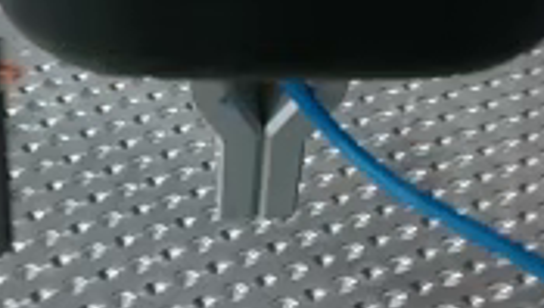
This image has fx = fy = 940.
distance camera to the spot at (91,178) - 415 millimeters
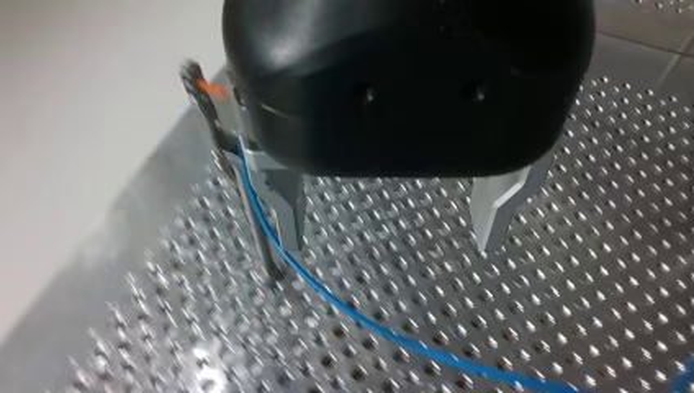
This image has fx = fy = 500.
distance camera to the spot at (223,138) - 233 millimeters
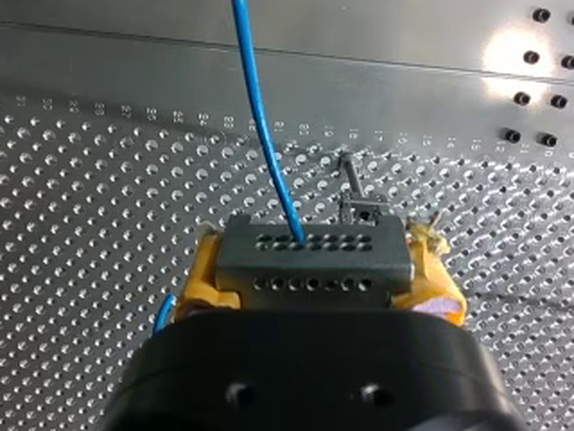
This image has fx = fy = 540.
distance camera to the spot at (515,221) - 454 millimeters
